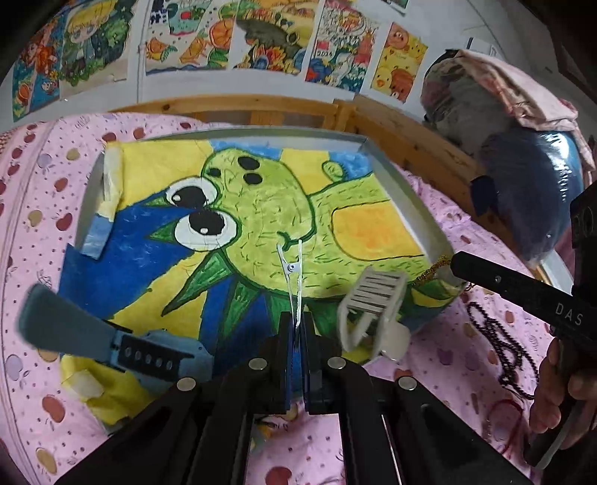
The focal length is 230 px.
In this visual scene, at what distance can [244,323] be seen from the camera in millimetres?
158

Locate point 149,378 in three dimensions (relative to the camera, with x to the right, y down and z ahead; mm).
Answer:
(-75, 62, 90)

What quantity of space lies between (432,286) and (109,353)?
0.917ft

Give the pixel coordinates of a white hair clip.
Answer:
[293,276]

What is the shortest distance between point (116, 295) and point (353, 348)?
17.6 cm

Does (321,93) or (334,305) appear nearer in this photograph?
(334,305)

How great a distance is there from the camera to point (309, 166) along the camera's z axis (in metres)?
0.261

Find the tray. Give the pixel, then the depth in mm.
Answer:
[418, 209], 258 mm

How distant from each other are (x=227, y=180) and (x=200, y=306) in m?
0.130

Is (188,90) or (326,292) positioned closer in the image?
(326,292)

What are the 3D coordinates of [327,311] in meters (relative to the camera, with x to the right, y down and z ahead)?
(0.026, 0.041, 0.179)

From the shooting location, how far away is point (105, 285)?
129 millimetres

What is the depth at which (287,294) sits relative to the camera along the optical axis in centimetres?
17.9

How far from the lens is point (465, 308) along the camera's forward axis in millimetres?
206

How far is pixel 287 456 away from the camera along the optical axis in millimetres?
106

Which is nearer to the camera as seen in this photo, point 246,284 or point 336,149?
point 246,284

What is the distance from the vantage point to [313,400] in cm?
6.7

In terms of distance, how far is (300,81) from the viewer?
0.636 meters

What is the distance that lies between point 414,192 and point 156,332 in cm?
31.1
